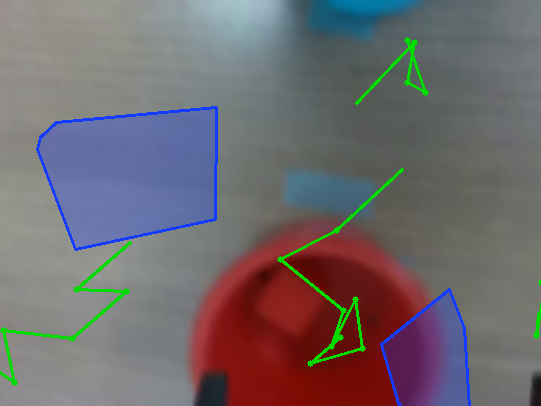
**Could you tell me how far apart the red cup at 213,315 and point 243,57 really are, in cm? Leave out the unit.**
12.4

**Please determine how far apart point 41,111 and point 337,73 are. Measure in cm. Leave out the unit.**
14.9

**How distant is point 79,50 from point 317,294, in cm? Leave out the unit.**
16.4

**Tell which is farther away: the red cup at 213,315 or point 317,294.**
point 317,294

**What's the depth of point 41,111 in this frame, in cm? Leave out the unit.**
26.3

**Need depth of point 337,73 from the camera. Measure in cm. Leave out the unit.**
24.5

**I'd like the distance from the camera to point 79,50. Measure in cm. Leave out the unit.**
25.4

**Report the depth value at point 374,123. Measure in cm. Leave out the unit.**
24.8

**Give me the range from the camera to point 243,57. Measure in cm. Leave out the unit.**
24.8

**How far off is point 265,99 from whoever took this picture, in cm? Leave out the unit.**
25.1

